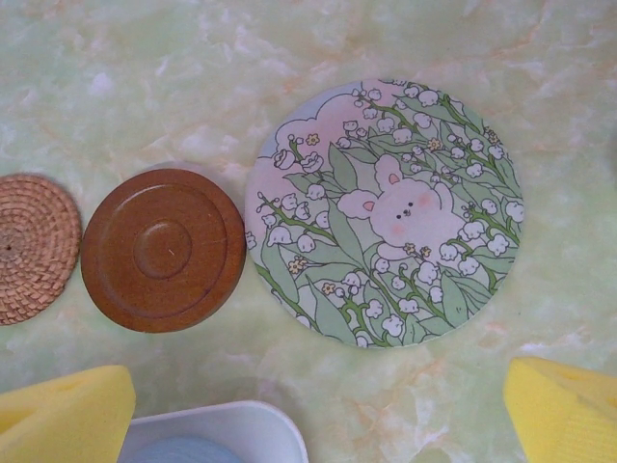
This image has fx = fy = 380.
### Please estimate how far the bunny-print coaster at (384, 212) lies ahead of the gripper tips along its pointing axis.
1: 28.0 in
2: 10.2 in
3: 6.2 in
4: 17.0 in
3

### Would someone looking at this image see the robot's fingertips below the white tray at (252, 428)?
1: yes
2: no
2

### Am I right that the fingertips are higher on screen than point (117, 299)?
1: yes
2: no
2

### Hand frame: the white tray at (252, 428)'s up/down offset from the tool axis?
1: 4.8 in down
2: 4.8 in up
1

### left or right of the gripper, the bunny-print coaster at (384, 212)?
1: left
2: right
2

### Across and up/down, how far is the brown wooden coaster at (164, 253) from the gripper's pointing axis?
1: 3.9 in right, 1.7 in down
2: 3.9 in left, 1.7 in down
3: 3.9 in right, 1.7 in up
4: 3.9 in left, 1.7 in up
2

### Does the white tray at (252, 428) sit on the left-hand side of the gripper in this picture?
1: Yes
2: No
1

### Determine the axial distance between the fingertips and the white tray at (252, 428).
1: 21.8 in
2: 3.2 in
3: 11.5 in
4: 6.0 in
2

